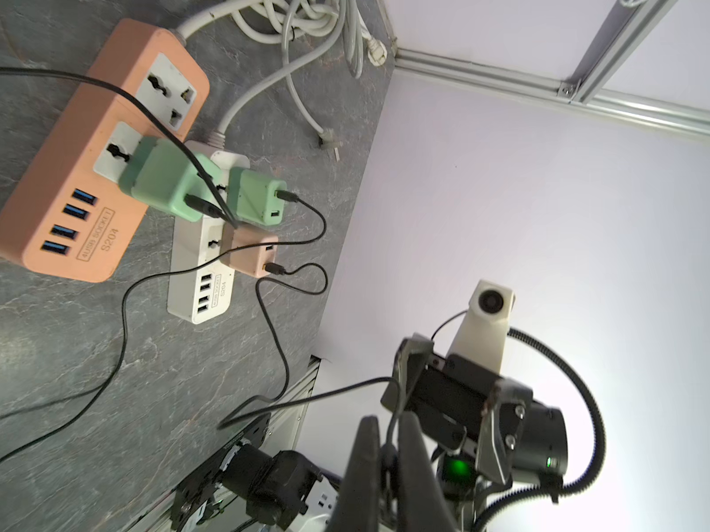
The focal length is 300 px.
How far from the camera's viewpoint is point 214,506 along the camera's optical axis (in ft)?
1.782

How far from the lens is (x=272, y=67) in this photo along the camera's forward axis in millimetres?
333

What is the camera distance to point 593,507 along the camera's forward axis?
2.118ft

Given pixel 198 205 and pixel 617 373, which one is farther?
pixel 617 373

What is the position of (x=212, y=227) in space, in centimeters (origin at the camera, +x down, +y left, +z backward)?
(-3.4, 13.0, -28.9)

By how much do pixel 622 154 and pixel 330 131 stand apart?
1.993 ft

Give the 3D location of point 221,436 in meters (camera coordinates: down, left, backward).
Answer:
(0.250, 0.206, -0.491)

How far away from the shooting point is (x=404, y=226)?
28.44 inches

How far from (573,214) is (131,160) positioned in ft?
2.439

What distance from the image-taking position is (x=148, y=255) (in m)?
0.276

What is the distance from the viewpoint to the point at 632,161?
0.572 meters

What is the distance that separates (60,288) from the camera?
226 millimetres

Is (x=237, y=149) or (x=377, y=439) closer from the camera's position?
(x=377, y=439)

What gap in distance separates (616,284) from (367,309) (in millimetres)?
558

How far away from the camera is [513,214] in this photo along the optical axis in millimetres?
649

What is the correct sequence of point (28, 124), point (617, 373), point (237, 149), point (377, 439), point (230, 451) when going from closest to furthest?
point (377, 439) → point (28, 124) → point (237, 149) → point (230, 451) → point (617, 373)

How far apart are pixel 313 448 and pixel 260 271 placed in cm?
73.6
